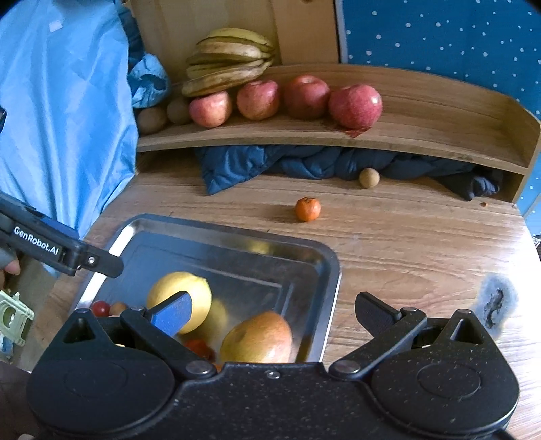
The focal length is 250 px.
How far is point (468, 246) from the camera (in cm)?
23.2
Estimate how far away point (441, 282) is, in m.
0.215
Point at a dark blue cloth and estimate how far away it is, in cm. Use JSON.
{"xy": [270, 162], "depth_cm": 34.7}
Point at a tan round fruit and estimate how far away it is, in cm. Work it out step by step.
Location: (368, 177)
Endpoints: (364, 168), (373, 187)
Apparent size = sqrt((373 - 364)^2 + (187 - 168)^2) = 21 px
True size: about 2.7 cm
Depth = focal length * true size / apparent size = 250 * 2.7 / 21 = 32.1 cm
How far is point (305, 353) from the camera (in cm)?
19.7
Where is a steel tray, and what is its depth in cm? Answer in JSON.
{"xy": [324, 264], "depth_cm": 24.5}
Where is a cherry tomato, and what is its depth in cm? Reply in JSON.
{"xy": [100, 308], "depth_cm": 23.3}
